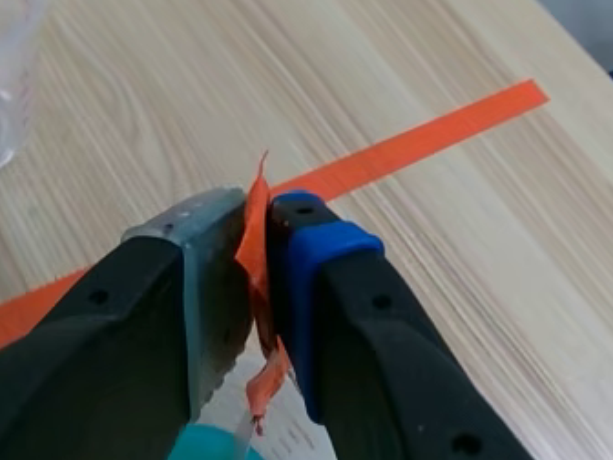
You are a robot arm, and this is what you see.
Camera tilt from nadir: 32 deg
